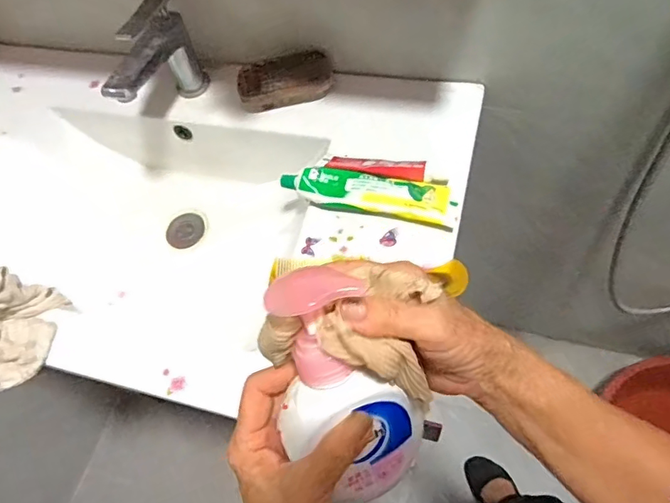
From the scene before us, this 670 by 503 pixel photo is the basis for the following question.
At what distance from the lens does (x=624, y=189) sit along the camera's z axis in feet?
2.454

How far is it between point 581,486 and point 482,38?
1.608 ft

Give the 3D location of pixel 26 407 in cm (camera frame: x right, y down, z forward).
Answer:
(-71.5, 36.2, 114.8)

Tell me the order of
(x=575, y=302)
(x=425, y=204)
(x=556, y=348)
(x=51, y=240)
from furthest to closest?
1. (x=556, y=348)
2. (x=575, y=302)
3. (x=51, y=240)
4. (x=425, y=204)

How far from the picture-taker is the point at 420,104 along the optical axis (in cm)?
64.3

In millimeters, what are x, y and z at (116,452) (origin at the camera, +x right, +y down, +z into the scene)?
(-553, 509, 1261)

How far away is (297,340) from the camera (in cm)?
27.7

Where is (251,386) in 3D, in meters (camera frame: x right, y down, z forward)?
(-0.051, 0.083, 0.306)

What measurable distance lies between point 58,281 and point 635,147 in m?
0.822

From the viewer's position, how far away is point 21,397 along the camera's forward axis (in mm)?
1144

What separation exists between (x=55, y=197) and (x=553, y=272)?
91.0 centimetres

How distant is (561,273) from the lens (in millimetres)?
1008

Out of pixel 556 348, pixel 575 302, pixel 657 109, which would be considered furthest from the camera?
pixel 556 348

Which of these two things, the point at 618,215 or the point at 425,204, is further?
the point at 618,215

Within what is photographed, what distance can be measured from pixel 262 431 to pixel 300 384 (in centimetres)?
4.1

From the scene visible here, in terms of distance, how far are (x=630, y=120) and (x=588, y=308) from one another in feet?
1.714

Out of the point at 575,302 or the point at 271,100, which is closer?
the point at 271,100

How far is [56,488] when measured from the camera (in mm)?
1178

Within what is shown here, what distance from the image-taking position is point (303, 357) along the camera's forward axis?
0.916 ft

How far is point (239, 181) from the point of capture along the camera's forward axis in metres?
0.764

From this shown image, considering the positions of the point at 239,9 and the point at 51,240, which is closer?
the point at 239,9

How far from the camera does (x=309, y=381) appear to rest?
0.284 metres

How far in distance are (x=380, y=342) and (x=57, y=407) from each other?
47.91 inches
